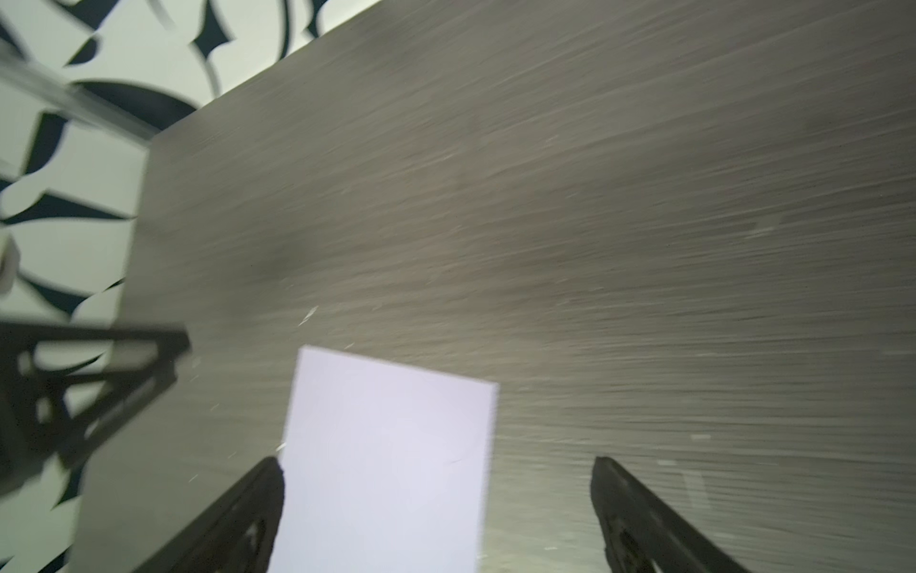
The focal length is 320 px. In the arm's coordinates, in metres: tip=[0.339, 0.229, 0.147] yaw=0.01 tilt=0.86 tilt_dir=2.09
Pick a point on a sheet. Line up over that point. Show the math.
Sheet: at (387, 461)
Spot straight below the gripper: (537, 421)
Error right in the image ≈ -0.115 m
Error up in the image ≈ -0.032 m
Image right, in the arm's axes = (cos(yaw), sin(yaw)) = (cos(0.01), sin(0.01)) = (1.000, 0.010)
Image up, in the arm's axes = (-sin(yaw), cos(yaw)) = (-0.010, 1.000)
Move = error right * image right + error up * image up = -0.115 * (1.000, 0.010) + (-0.032) * (-0.010, 1.000) = (-0.115, -0.033) m
New position = tip + move = (0.339, 0.229) + (-0.115, -0.033) = (0.224, 0.196) m
Length of the move = sqrt((-0.115)^2 + (-0.033)^2) = 0.120 m
Lined up already (within 0.02 m)? 0.120 >= 0.02, so no
